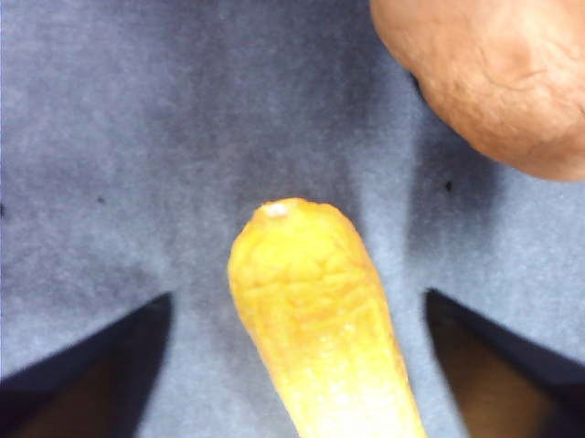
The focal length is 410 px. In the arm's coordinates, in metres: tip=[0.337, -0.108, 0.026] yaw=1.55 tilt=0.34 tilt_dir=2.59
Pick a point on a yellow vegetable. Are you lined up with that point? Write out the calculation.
Yellow vegetable: at (320, 320)
Spot straight below the gripper: (299, 303)
Gap right in the image ≈ 0.001 m
Gap up in the image ≈ 0.002 m
Image right, in the arm's axes = (cos(yaw), sin(yaw)) = (cos(1.55), sin(1.55)) = (0.021, 1.000)
Image up, in the arm's axes = (-sin(yaw), cos(yaw)) = (-1.000, 0.021)
Move = gap right · image right + gap up · image up = 0.001 · (0.021, 1.000) + 0.002 · (-1.000, 0.021) = (-0.002, 0.001) m
New position = tip + move = (0.337, -0.108) + (-0.002, 0.001) = (0.335, -0.107) m
Length of the move = √((-0.002)² + 0.001²) = 0.002 m
Lined up (within 0.02 m)? 0.002 < 0.02, so yes
